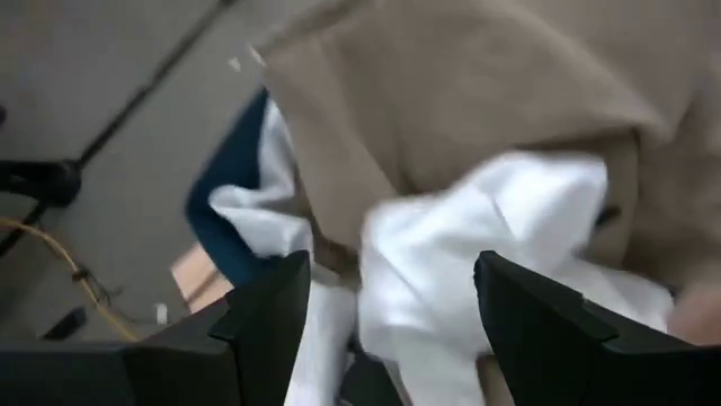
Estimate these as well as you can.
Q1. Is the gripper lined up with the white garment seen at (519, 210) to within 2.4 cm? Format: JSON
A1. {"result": false}

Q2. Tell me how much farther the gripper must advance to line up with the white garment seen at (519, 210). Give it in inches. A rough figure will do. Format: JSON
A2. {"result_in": 2}

